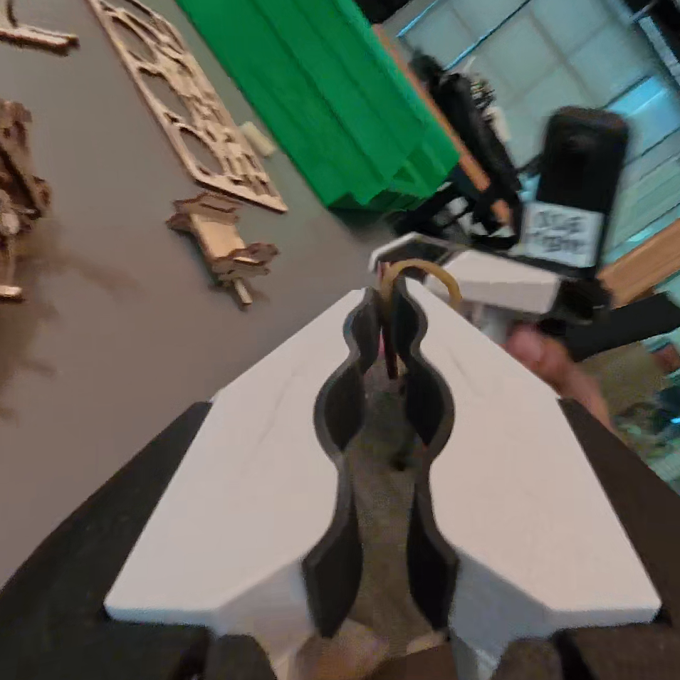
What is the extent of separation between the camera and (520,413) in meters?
0.09

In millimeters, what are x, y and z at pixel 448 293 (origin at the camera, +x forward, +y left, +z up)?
(176, -35, 14)

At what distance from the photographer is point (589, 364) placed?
13.490ft

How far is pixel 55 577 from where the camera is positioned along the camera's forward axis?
0.07 meters

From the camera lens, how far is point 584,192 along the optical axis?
289 millimetres

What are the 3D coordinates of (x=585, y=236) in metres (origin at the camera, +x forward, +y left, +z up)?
(0.296, -0.134, 0.055)

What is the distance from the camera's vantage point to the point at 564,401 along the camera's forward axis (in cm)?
9.2

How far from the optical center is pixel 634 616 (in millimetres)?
61

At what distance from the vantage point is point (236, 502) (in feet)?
0.26

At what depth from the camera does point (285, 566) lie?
2.72 inches

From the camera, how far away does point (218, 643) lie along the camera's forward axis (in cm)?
6.2

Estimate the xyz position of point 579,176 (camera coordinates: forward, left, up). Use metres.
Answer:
(0.287, -0.127, 0.085)
